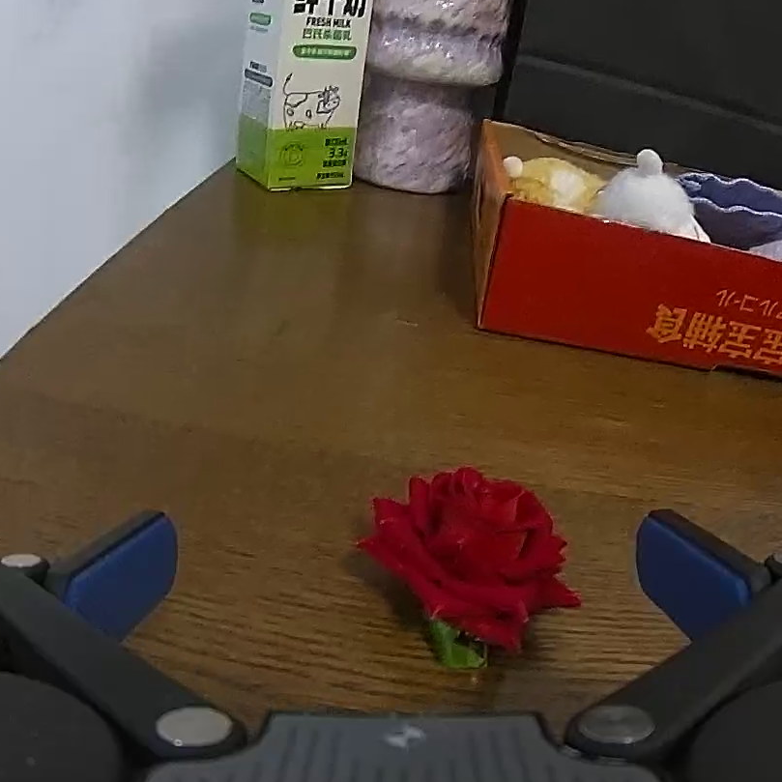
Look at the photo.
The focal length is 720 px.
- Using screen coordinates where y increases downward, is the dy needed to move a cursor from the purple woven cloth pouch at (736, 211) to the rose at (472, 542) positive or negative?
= positive
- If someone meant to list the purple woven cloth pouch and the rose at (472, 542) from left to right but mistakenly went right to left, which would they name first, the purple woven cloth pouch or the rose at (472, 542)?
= the purple woven cloth pouch
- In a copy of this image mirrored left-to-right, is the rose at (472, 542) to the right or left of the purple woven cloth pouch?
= right
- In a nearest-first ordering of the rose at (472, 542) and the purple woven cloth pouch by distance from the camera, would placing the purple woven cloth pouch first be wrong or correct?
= wrong
